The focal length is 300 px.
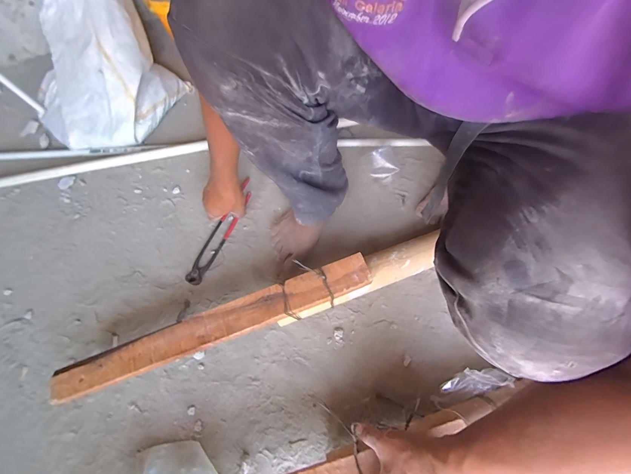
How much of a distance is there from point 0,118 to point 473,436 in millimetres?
1235

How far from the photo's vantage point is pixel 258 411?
52.2 centimetres

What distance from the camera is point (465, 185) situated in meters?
0.30

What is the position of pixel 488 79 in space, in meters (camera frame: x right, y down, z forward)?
(0.145, -0.131, 0.252)

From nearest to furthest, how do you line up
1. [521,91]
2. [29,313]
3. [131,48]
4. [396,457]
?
[521,91] → [396,457] → [29,313] → [131,48]

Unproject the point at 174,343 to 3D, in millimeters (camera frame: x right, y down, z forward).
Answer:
(-226, 170, 483)

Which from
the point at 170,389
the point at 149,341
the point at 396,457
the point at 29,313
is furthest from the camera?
the point at 29,313

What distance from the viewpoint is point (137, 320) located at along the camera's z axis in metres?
0.59

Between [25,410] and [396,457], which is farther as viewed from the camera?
[25,410]

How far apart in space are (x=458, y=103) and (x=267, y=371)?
0.50m

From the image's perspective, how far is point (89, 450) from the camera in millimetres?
510

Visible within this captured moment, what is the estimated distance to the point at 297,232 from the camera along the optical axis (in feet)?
2.01

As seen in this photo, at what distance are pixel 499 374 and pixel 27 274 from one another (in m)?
0.93

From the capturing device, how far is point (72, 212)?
0.69 meters

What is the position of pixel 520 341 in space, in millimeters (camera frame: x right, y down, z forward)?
(146, 75, 216)

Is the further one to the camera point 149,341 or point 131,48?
point 131,48

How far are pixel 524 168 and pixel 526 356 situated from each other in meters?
0.15

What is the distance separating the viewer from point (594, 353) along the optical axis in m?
0.20

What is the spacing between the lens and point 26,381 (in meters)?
0.56

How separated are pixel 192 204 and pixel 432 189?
54.3cm

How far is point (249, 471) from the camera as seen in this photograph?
0.48 meters

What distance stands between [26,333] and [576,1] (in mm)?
877

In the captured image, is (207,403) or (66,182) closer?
(207,403)
